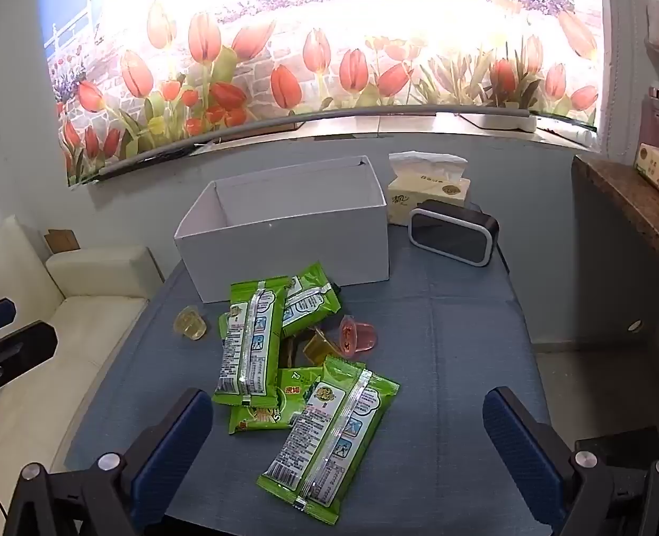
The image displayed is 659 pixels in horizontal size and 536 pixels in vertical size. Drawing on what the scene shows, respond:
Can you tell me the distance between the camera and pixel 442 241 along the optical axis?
0.48 meters

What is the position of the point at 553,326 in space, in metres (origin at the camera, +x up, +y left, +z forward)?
(-0.177, -0.732, 0.872)

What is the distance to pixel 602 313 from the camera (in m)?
0.80

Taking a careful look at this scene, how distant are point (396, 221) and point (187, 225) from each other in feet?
1.15

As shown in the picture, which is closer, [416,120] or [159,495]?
[159,495]

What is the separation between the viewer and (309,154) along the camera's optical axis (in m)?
0.71

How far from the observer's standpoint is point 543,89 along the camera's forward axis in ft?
1.77

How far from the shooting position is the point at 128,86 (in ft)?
1.95

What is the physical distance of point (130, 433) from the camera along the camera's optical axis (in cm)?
30.6

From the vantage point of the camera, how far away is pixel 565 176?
0.60m

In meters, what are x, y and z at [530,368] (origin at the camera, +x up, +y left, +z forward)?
(-0.111, -0.231, 0.310)

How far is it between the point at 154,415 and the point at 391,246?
430 millimetres

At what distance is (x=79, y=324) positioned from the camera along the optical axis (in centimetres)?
89.2

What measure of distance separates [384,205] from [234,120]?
18.29 inches

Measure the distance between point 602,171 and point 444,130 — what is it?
364 millimetres

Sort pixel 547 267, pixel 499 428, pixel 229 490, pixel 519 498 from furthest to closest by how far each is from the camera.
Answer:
pixel 547 267, pixel 229 490, pixel 519 498, pixel 499 428

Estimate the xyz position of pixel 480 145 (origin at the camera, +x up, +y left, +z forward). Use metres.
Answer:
(0.273, -0.324, 0.623)

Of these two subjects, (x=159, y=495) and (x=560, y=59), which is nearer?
(x=159, y=495)

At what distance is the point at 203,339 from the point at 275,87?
51.9cm

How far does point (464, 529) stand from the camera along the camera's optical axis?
193 mm

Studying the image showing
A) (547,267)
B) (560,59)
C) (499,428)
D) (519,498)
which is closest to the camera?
(499,428)

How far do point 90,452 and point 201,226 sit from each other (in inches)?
14.98

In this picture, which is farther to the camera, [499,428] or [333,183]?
[333,183]
